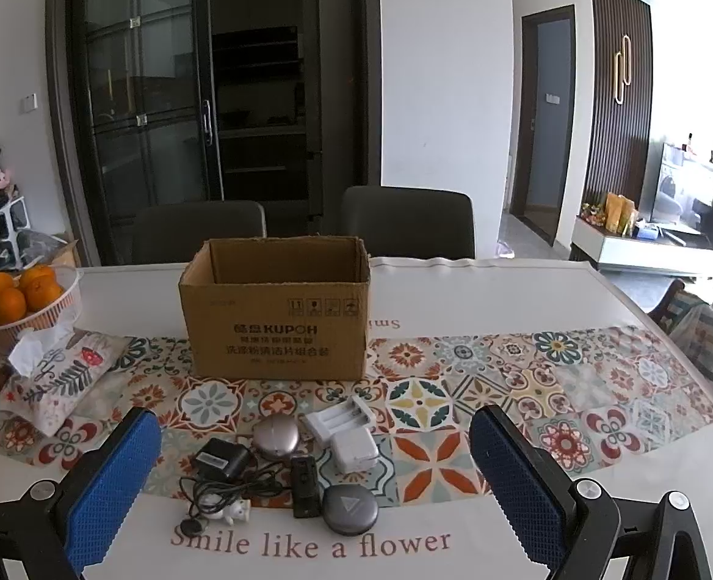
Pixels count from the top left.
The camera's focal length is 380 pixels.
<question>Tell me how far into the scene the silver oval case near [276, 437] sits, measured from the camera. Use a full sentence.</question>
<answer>The scene depth at the silver oval case near [276, 437] is 38.2 centimeters.</answer>
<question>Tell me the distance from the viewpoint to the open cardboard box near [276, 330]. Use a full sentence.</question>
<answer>Measured from the camera, the open cardboard box near [276, 330] is 46.0 centimeters away.</answer>
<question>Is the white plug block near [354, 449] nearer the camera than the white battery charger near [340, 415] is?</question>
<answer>yes</answer>
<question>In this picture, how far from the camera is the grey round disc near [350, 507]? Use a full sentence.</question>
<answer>Along the camera's viewing axis, the grey round disc near [350, 507] is 31.2 centimeters out.</answer>
